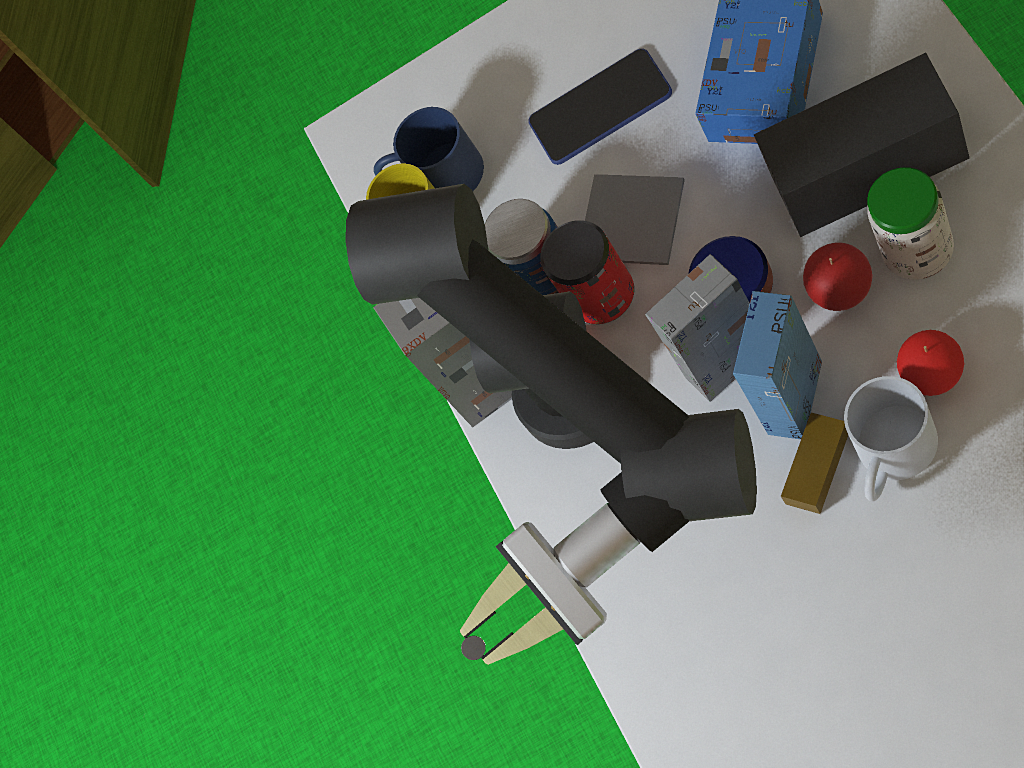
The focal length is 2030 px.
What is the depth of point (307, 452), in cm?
316.6
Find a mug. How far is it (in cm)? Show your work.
Location: (890, 431)
Opposite edges: (876, 378), (905, 478)
Span in the image = √((905 - 876)² + (478 - 378)²) = 104 px
Actual span ≈ 10.2 cm
Distance = focal length · actual span / span in the image = 2030 · 10.2 / 104 = 199.1 cm
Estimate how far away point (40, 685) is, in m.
3.160
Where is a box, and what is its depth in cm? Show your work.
Location: (757, 66)
Opposite edges: (706, 60), (809, 79)
Span in the image = √((809 - 706)² + (79 - 60)²) = 105 px
Actual span ≈ 11.3 cm
Distance = focal length · actual span / span in the image = 2030 · 11.3 / 105 = 218.5 cm
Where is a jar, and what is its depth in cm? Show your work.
Location: (910, 223)
Opposite edges: (875, 235), (945, 211)
Span in the image = √((945 - 875)² + (235 - 211)²) = 74 px
Actual span ≈ 7.1 cm
Distance = focal length · actual span / span in the image = 2030 · 7.1 / 74 = 194.8 cm
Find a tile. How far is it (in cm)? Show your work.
Location: (637, 215)
Opposite edges: (588, 207), (675, 224)
Span in the image = √((675 - 588)² + (224 - 207)²) = 89 px
Actual span ≈ 10.2 cm
Distance = focal length · actual span / span in the image = 2030 · 10.2 / 89 = 232.7 cm
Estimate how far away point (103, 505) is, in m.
3.248
